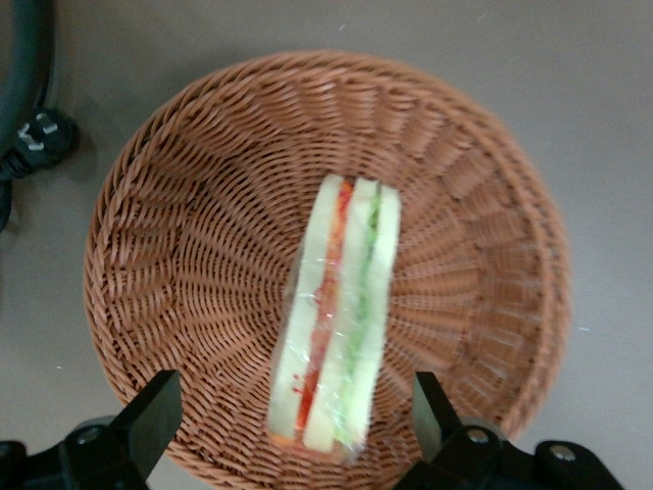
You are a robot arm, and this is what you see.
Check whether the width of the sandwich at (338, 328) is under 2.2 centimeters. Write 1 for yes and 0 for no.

0

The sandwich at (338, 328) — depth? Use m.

approx. 0.20 meters

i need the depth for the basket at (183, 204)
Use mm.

approx. 269 millimeters

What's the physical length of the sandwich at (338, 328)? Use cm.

approx. 15 centimeters

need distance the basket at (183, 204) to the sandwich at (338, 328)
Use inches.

approx. 6 inches

